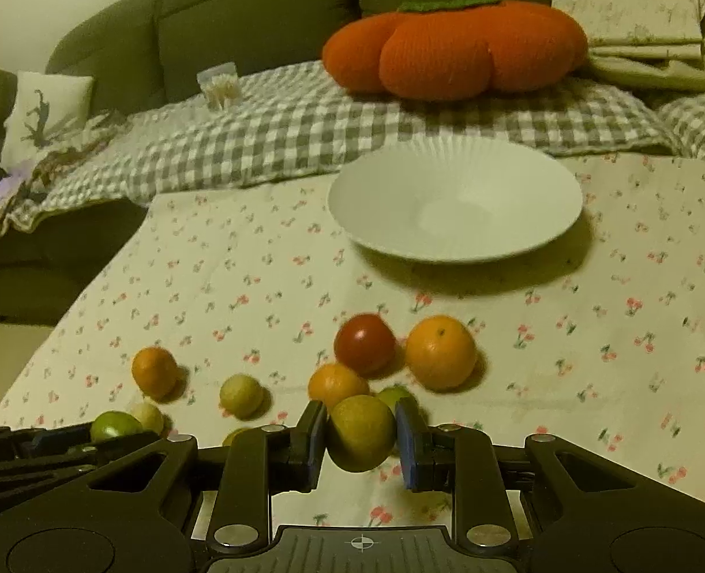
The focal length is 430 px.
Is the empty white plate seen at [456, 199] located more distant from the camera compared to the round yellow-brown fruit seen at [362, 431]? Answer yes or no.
yes
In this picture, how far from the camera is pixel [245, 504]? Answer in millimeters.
The camera is 65mm from pixel [245, 504].
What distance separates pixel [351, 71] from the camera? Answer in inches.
It's 18.8in away.
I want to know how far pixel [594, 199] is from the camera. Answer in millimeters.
Approximately 361mm.
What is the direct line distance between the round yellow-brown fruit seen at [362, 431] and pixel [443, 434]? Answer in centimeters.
I get 3.2cm.
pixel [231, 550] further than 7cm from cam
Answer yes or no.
no
